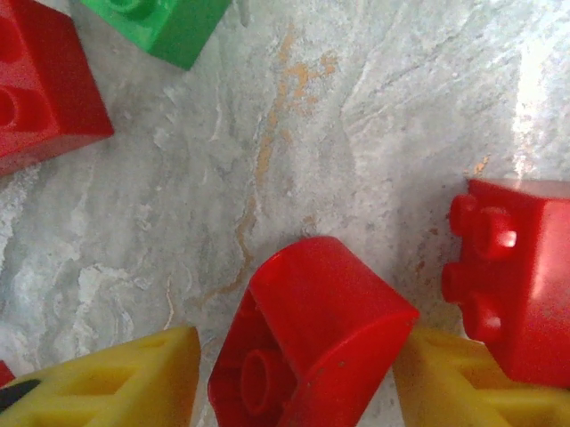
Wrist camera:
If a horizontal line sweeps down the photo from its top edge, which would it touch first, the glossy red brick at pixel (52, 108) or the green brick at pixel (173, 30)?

The green brick.

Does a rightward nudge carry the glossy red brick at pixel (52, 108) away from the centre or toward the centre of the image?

Toward the centre.

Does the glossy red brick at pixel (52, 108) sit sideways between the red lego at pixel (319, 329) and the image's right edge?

No.

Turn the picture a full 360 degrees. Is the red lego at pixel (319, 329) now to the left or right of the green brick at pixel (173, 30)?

Right.

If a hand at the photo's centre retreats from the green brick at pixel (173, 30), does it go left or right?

Right.

